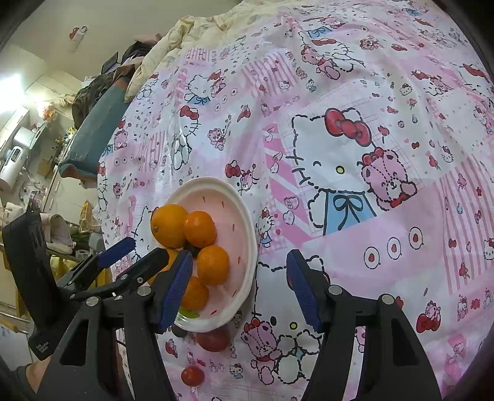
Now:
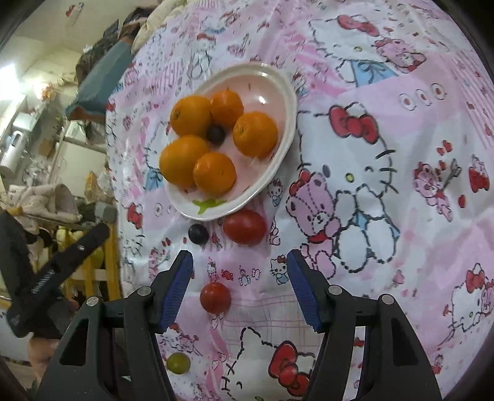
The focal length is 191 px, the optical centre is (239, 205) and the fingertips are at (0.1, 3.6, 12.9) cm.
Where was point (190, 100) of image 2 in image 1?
[168, 210]
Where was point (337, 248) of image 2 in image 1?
[277, 367]
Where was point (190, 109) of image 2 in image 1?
[167, 225]
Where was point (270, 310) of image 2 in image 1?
[230, 391]
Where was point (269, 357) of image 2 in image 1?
out of view
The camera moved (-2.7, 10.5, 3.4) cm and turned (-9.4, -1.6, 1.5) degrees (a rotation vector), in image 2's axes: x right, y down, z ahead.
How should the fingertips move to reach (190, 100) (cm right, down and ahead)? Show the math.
Same point in image 1: (168, 210)
Lens distortion: too large to triangulate
Estimated depth ≈ 20.2 cm
Right of the camera ≈ -5.9 cm
Down from the camera ≈ -12.8 cm
From the fingertips = (right, down, depth) - fingertips = (-5.9, -12.8, 20.2) - (0.1, 3.6, 12.9) = (-6.0, -16.4, 7.3) cm
Between the fingers? no
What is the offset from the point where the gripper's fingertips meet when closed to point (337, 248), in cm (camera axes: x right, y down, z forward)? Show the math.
Same point in image 1: (277, 367)
Lens distortion: too large to triangulate
Estimated depth ≈ 12.6 cm
Right of the camera ≈ 7.3 cm
Down from the camera ≈ 3.2 cm
From the fingertips = (right, down, depth) - fingertips = (7.3, 3.2, 12.6) - (0.1, 3.6, 12.9) = (7.2, -0.4, -0.3) cm
Between the fingers? no
